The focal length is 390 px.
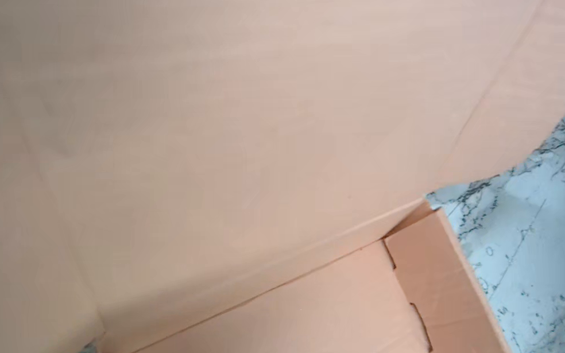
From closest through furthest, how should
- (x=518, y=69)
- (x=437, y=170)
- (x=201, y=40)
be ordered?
(x=201, y=40), (x=518, y=69), (x=437, y=170)

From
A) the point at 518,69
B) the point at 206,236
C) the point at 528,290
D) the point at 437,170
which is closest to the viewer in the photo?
the point at 206,236

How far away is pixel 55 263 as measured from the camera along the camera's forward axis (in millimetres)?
76

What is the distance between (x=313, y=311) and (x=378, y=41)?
0.413 feet

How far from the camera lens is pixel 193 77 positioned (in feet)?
0.215

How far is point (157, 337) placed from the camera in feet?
0.463

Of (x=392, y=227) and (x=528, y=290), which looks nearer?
(x=392, y=227)

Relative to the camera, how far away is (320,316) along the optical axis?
0.576ft

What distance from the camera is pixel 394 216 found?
17.4 centimetres

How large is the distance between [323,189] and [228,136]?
0.137 ft

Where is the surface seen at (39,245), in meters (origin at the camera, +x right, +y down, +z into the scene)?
(-0.044, 0.012, 0.070)

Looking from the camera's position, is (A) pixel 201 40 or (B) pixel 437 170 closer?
(A) pixel 201 40

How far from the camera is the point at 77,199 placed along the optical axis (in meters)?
0.068

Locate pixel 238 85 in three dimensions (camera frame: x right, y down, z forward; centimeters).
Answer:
(-0.8, -1.4, 7.1)

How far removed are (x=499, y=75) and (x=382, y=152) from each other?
39 mm

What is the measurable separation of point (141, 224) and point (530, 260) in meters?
0.254

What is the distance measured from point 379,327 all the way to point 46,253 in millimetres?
157

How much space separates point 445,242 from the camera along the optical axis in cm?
16.8

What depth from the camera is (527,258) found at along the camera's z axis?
0.795 feet

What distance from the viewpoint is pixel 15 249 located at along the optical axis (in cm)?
6.7

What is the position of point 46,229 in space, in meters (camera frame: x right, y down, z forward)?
(-0.042, 0.009, 0.069)

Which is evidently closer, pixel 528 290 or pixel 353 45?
pixel 353 45

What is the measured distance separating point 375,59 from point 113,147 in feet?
0.178
